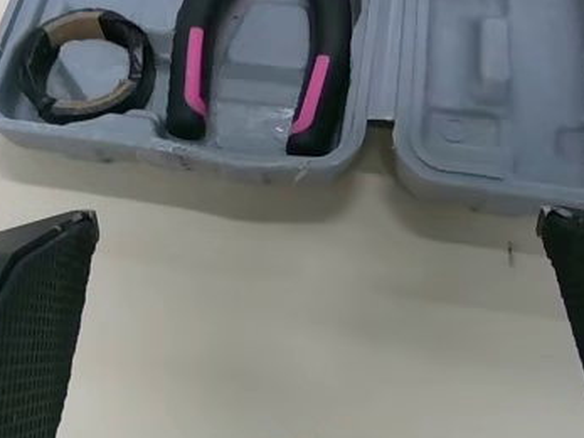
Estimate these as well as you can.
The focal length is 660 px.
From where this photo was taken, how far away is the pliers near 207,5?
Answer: around 21.1cm
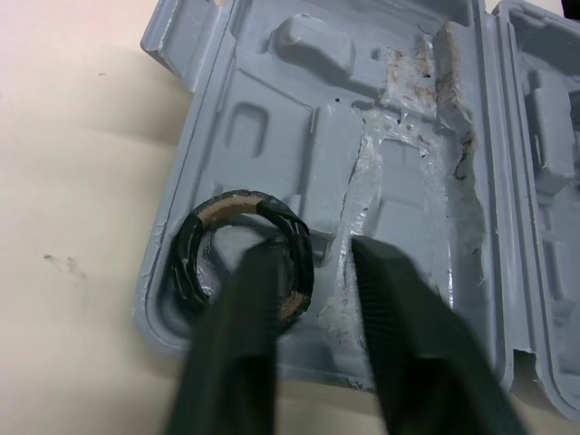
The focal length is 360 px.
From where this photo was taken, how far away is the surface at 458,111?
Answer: around 15.6cm
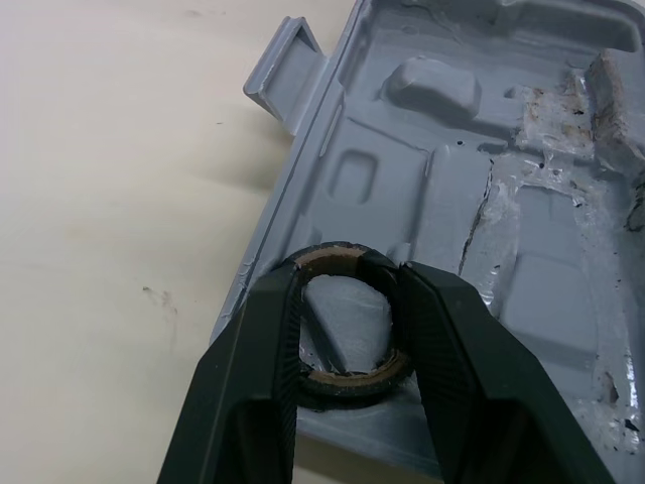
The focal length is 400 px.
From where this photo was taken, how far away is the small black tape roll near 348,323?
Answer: around 10.5cm
